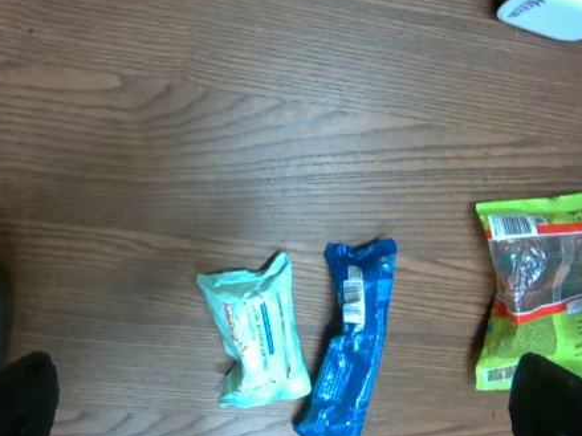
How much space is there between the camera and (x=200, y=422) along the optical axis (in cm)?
38.1

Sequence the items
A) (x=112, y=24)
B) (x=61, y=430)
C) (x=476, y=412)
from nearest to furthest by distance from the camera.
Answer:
(x=112, y=24), (x=61, y=430), (x=476, y=412)

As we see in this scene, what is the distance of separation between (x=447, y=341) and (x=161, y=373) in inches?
10.50

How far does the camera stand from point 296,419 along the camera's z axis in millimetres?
396

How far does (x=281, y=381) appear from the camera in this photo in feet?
1.172

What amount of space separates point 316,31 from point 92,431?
39.3 centimetres

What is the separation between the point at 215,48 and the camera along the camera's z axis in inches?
13.69

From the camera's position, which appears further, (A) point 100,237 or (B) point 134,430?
(B) point 134,430

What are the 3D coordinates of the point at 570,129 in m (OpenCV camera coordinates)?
(0.261, -0.083, 0.409)

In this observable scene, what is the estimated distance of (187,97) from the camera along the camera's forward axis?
0.348m

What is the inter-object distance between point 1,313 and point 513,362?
1.423 feet

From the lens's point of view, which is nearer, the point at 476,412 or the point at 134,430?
the point at 134,430

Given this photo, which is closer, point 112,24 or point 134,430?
point 112,24

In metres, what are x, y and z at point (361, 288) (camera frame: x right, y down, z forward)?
(0.057, 0.058, 0.355)

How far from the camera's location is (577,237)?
0.402m

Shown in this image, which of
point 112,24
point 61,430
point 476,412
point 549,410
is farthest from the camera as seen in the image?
point 476,412

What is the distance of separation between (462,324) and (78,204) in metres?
0.360

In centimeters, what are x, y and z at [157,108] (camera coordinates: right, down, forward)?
(-10.8, -8.9, 34.5)

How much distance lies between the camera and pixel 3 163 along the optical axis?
0.330m

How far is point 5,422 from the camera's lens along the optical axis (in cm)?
7.9

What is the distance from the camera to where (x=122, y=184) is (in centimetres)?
34.7

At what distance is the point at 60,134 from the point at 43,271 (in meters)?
0.112

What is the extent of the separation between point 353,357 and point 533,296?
0.578ft
